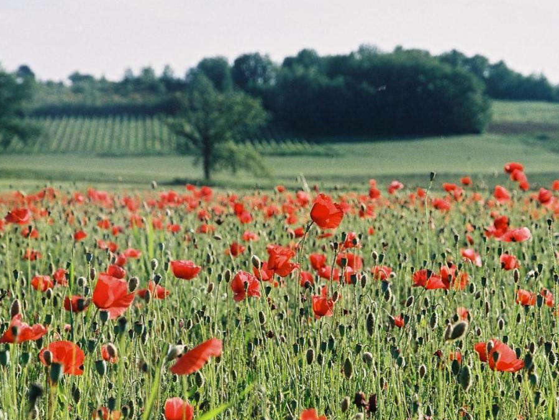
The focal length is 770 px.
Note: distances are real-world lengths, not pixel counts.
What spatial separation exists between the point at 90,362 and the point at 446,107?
66.3 meters

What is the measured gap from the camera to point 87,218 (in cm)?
636

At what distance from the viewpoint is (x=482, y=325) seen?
2758 mm

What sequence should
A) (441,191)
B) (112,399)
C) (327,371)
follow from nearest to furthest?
1. (112,399)
2. (327,371)
3. (441,191)

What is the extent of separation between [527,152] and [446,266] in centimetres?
5154

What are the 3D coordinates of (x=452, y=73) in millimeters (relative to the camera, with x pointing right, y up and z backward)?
(15486, 12239, -68564)

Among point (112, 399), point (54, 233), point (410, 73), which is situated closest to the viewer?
point (112, 399)

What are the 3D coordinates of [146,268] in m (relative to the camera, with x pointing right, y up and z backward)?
(-0.73, -0.32, -4.28)

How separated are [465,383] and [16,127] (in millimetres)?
47631

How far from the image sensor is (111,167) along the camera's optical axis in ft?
165

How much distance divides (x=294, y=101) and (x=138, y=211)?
66.3 meters

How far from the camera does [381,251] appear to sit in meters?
4.64

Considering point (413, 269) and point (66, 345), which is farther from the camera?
point (413, 269)

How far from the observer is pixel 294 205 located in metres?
5.77

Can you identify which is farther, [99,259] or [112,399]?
[99,259]

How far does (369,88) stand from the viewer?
67593 millimetres

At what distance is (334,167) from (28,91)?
65.5 ft

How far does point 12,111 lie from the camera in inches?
1874

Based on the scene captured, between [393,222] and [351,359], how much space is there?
353 centimetres

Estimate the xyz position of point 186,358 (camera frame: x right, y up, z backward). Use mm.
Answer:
(-179, -286, -1507)

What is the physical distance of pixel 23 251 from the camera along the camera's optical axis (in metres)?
4.62

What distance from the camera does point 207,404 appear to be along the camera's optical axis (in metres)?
2.51

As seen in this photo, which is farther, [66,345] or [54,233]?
[54,233]
